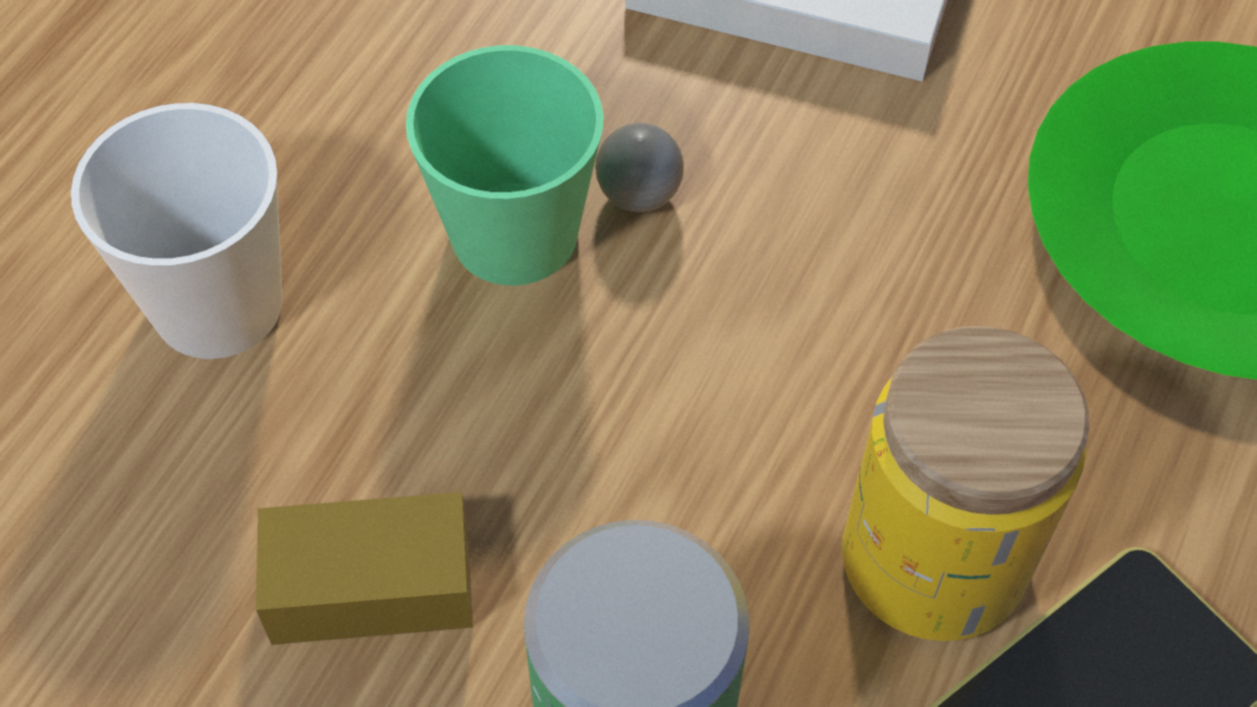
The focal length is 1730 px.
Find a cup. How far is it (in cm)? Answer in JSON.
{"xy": [508, 147], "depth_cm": 77.4}
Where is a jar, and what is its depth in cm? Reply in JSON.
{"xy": [963, 481], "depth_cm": 57.8}
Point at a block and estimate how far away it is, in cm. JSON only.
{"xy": [363, 568], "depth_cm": 65.6}
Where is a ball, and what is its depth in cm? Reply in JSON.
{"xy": [639, 167], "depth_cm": 75.6}
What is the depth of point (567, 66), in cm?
72.8
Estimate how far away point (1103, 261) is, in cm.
76.1
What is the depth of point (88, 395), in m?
0.735
